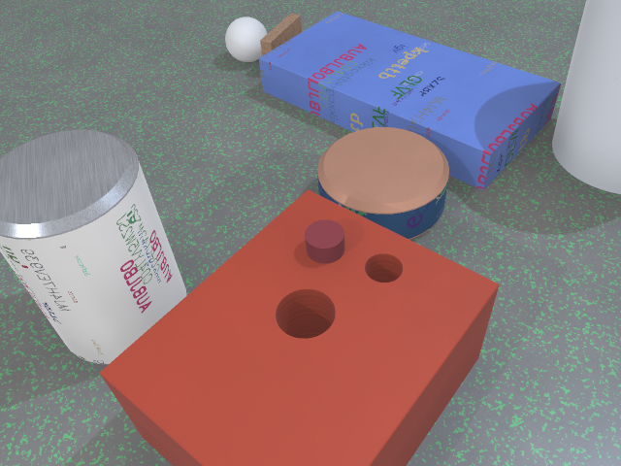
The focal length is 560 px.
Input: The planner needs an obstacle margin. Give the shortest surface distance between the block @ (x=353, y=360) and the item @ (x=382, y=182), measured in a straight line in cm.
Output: 2.9
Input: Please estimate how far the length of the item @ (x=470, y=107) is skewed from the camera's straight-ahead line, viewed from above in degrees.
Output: 45
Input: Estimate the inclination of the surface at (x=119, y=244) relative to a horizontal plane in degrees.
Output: 90
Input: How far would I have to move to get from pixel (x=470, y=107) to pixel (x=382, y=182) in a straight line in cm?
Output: 10.4
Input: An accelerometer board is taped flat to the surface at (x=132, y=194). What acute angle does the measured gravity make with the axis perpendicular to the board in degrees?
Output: 89
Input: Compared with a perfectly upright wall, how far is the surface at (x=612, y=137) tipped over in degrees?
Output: 3
